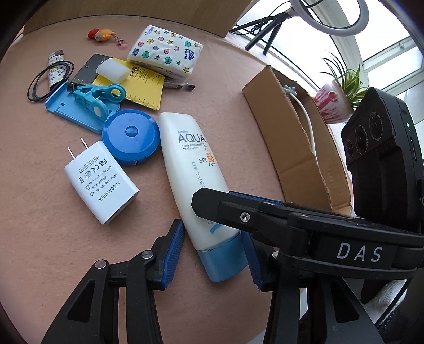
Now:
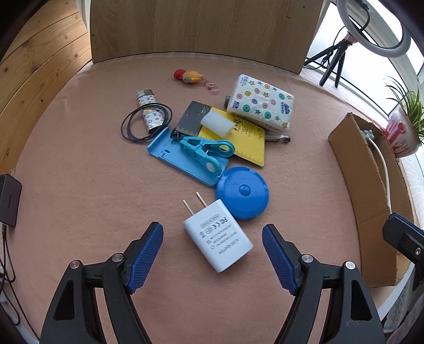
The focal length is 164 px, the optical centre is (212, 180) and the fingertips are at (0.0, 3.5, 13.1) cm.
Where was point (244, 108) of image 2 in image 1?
[144, 55]
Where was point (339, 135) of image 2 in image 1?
[255, 87]
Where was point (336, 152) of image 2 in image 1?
[251, 104]
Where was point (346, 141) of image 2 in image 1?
[261, 91]
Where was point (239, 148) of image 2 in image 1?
[133, 93]
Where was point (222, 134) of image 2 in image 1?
[115, 79]
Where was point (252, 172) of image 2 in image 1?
[141, 113]
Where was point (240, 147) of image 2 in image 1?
[135, 92]
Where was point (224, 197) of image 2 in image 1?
[108, 140]
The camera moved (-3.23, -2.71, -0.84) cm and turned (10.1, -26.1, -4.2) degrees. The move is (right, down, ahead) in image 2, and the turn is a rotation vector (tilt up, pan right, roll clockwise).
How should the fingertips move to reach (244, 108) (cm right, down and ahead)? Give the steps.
In image 1: (144, 55)
Lens distortion: too large to triangulate
Depth by eye: about 16.3 cm
Right of the camera: about 3.5 cm
Down from the camera: about -7.8 cm
From the fingertips = (right, down, depth) - fingertips = (3.5, -7.8, 16.3) - (0.0, 3.5, 13.1) = (3.5, -11.3, 3.2) cm
Between the fingers? no
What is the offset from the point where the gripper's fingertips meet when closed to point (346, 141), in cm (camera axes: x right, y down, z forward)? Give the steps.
In image 1: (261, 91)
Lens distortion: too large to triangulate
Depth by eye: about 17.7 cm
Right of the camera: about 19.8 cm
Down from the camera: about -5.9 cm
From the fingertips = (right, down, depth) - fingertips = (19.8, -5.9, 17.7) - (0.0, 3.5, 13.1) = (19.8, -9.4, 4.6) cm
Between the fingers? no
